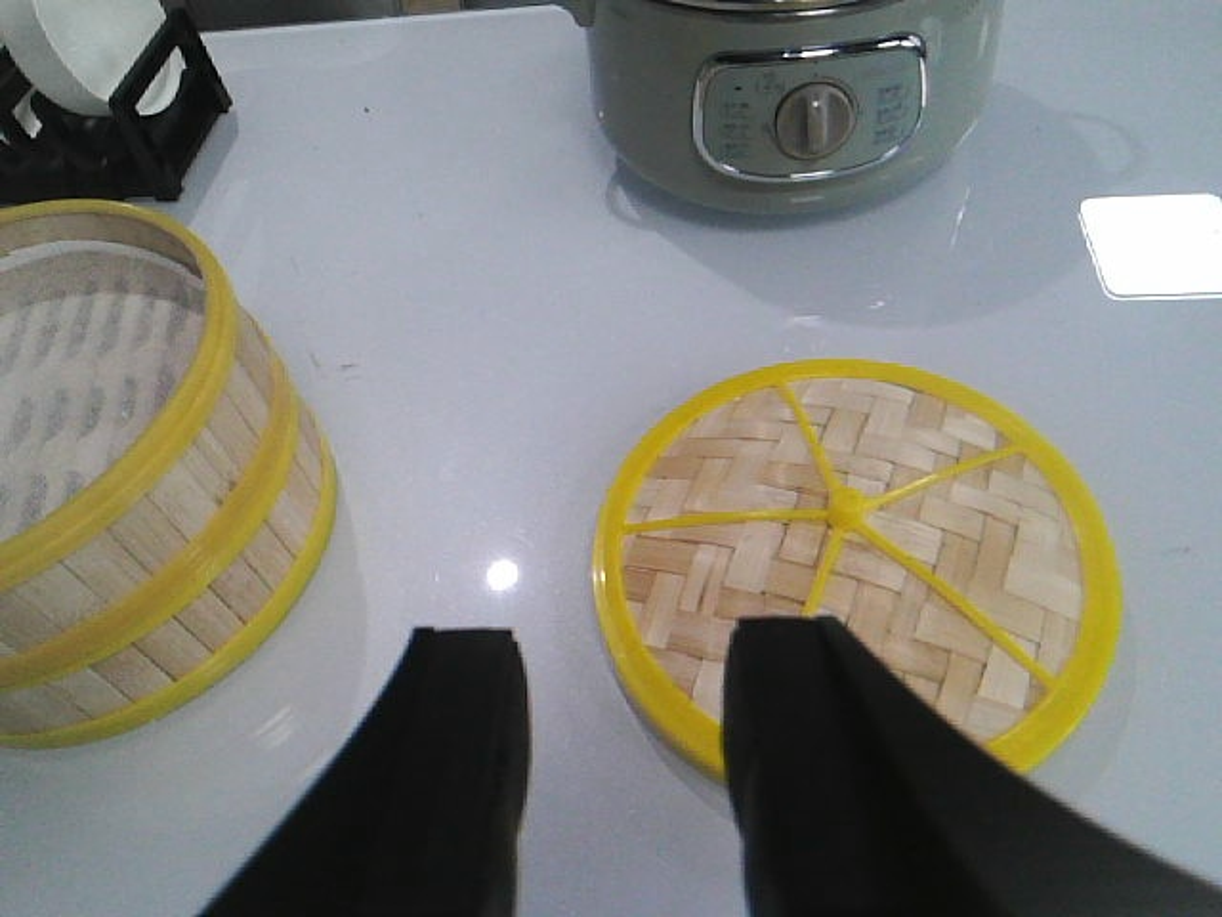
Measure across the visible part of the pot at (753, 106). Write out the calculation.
Actual size ~ 21.9 cm
Edges: (596, 106), (980, 106)
Size in pixels = 980 - 596 = 384 px
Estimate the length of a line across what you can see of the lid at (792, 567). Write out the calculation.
Actual size ~ 21.5 cm
Edges: (594, 571), (1113, 561)
Size in pixels = sqrt((1113 - 594)**2 + (571 - 561)**2) = 519 px
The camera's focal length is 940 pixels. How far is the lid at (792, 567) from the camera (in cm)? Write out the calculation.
Depth = focal length * actual size / size in pixels = 940 * 21.5 / 519 = 38.9 cm
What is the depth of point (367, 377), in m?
0.529
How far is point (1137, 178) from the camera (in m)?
0.555
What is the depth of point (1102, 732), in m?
0.366
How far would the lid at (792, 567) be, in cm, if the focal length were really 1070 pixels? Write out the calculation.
Depth = focal length * actual size / size in pixels = 1070 * 21.5 / 519 = 44.3 cm
